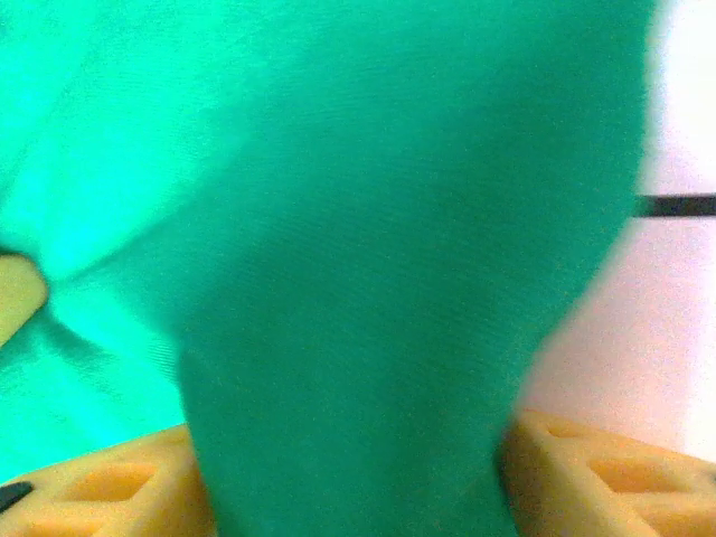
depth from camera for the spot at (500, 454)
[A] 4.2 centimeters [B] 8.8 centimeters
[B]
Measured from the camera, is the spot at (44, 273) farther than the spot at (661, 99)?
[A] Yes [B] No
[A]
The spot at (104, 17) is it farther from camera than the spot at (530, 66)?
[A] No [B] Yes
[B]
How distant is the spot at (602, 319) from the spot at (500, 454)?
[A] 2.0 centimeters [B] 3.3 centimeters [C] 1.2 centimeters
[B]
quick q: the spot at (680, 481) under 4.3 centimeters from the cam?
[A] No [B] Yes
[A]
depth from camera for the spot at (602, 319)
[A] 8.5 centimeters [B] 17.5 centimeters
[A]
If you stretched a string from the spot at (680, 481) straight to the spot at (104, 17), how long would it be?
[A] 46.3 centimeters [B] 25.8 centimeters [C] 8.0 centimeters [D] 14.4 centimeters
[D]
